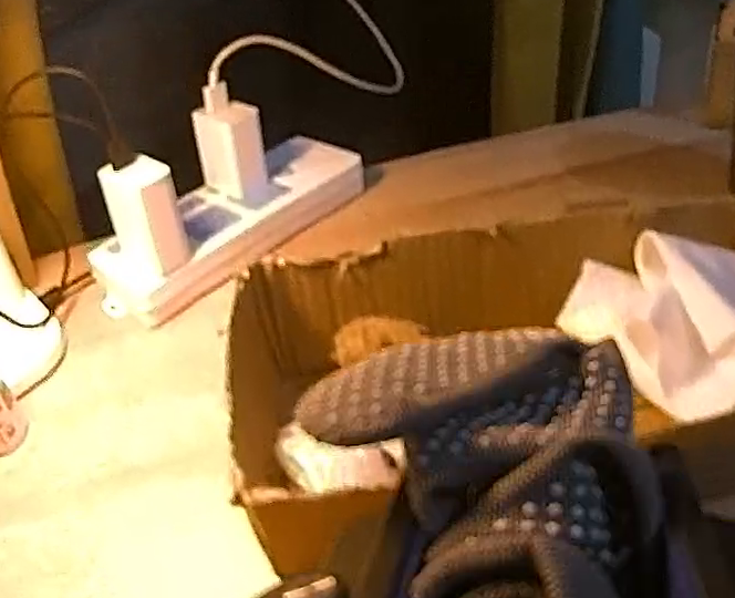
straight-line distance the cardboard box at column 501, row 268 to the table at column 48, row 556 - 0.248 meters.
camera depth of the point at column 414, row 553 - 0.093 meters.
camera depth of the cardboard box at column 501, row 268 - 0.309 meters.
